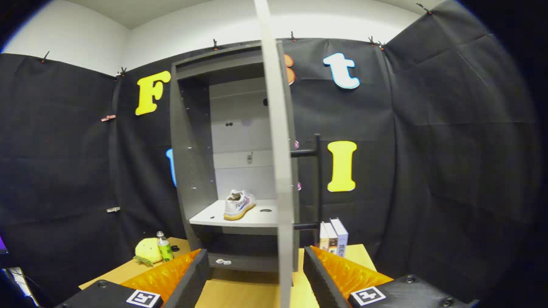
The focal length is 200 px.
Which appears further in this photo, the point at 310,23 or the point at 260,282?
the point at 310,23

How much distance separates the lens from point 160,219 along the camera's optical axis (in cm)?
99.4

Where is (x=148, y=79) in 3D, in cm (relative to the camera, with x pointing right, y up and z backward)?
(-75.6, 54.8, -97.4)

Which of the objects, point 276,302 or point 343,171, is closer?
point 276,302

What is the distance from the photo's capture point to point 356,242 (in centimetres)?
98.4

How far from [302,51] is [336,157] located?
2.258 feet

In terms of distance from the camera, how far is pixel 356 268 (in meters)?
0.095

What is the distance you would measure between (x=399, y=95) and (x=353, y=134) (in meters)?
0.382

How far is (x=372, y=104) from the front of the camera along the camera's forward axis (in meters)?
0.957

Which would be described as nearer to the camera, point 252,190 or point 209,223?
point 209,223

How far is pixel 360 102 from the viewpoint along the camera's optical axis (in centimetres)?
96.0

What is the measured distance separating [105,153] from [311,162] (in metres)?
1.241

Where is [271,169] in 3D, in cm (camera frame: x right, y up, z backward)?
(-1.1, -7.4, -83.3)

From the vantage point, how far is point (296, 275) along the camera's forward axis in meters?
0.619

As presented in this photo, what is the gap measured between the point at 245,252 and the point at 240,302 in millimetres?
236

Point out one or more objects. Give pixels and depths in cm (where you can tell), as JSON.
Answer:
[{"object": "open cabinet", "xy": [192, 141], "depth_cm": 67.8}, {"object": "yellow plush", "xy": [147, 251], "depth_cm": 66.0}, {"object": "cabinet door", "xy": [277, 153]}]

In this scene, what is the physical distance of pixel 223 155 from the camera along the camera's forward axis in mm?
843

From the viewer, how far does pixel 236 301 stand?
1.560ft
